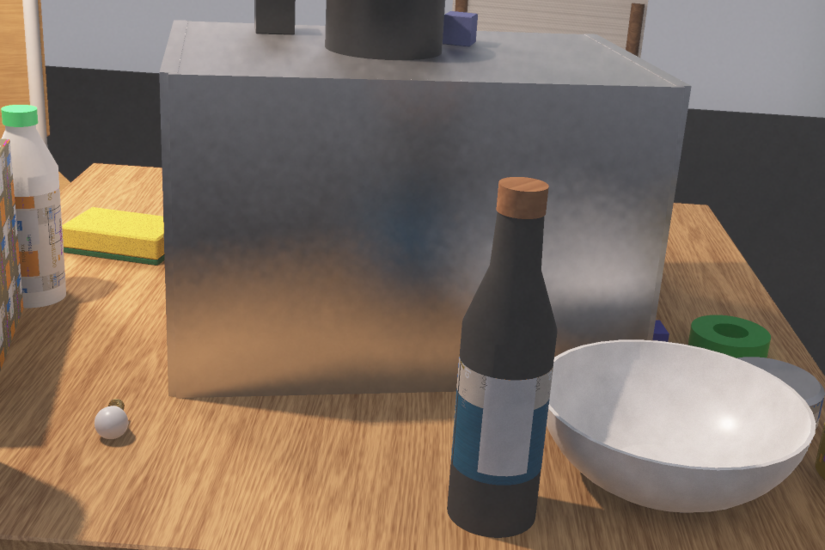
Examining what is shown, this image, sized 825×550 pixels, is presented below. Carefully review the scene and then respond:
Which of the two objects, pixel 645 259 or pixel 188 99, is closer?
pixel 188 99

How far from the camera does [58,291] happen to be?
101.3 cm

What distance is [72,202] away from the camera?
1285 mm

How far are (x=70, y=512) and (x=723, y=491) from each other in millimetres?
421

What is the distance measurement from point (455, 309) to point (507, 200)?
236 millimetres

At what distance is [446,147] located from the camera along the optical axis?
2.675ft

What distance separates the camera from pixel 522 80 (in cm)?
81.6

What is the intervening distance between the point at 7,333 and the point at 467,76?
0.440 m

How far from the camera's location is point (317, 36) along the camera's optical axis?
3.098 ft

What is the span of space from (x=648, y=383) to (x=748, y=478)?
174 millimetres

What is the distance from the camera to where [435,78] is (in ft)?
2.635

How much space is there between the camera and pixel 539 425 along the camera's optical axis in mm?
689

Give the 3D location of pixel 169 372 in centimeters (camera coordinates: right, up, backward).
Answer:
(-19.0, -7.6, -85.2)

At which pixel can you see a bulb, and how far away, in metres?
[112, 420], 0.782 metres

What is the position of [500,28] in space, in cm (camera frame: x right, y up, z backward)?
(19.4, 54.3, -239.7)

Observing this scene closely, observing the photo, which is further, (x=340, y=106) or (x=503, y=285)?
(x=340, y=106)

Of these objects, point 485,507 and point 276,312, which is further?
point 276,312

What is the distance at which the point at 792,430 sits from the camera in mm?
773

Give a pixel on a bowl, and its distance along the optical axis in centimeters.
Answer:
[675, 424], 83.9 centimeters
